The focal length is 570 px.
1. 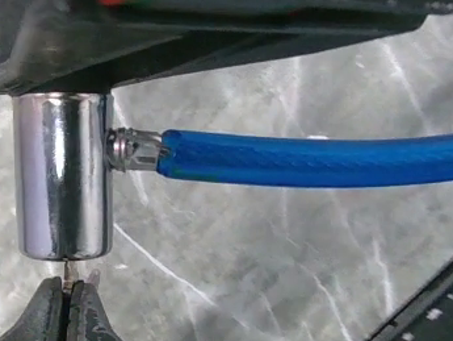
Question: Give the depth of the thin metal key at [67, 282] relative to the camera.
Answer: Around 13.0 centimetres.

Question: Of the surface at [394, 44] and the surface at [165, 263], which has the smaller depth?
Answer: I'd say the surface at [165, 263].

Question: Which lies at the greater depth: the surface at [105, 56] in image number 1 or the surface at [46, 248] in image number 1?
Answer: I'd go with the surface at [46, 248] in image number 1.

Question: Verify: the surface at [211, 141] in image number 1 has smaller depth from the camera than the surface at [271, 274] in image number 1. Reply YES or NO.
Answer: YES

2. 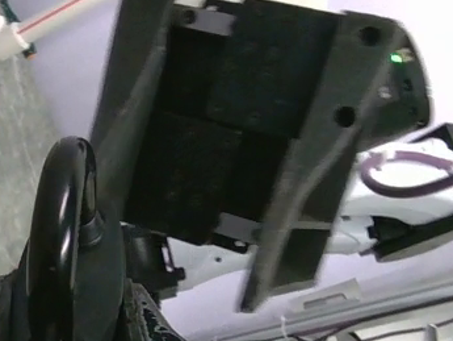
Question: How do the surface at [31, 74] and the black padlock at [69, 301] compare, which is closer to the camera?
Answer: I'd say the black padlock at [69, 301].

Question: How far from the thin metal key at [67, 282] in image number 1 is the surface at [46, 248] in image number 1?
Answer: approx 1.0 centimetres

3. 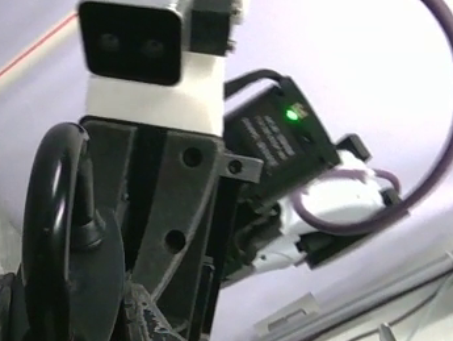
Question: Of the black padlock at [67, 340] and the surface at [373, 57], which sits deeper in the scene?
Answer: The surface at [373, 57] is more distant.

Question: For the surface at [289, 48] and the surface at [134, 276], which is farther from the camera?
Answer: The surface at [289, 48], it's more distant.

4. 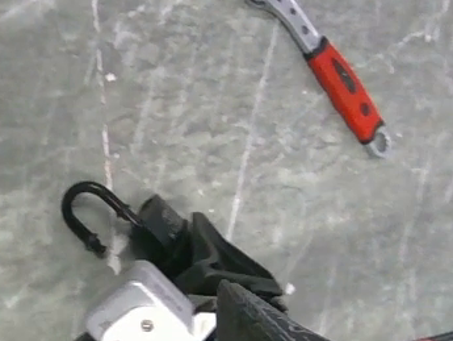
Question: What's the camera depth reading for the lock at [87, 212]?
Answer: 41.0 centimetres, roughly.

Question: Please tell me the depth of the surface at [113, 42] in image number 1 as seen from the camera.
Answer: That's 8.1 centimetres.

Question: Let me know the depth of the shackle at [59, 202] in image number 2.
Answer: Looks like 10.5 centimetres.

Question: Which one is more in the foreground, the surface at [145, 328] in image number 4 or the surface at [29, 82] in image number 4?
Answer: The surface at [145, 328] in image number 4 is nearer the lens.

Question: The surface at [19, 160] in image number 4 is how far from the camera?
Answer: About 38.2 centimetres from the camera.

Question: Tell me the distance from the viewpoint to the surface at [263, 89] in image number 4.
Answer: Around 53.2 centimetres.

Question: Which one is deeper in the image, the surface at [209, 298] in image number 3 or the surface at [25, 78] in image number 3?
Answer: The surface at [25, 78] in image number 3 is more distant.

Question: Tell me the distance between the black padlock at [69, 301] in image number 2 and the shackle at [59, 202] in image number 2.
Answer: ~2.0 centimetres

